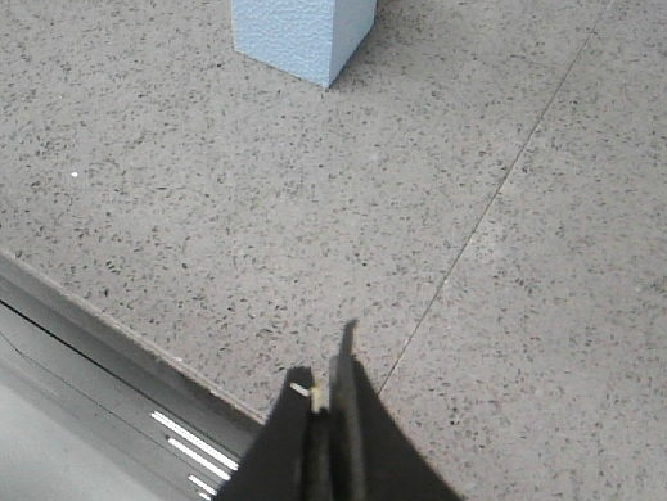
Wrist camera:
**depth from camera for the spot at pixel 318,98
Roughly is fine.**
34 cm

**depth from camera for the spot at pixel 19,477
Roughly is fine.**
104 cm

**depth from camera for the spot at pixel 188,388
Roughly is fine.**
27 cm

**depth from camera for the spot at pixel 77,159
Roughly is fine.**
31 cm

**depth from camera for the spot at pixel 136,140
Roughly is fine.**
32 cm

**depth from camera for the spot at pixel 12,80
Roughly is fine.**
33 cm

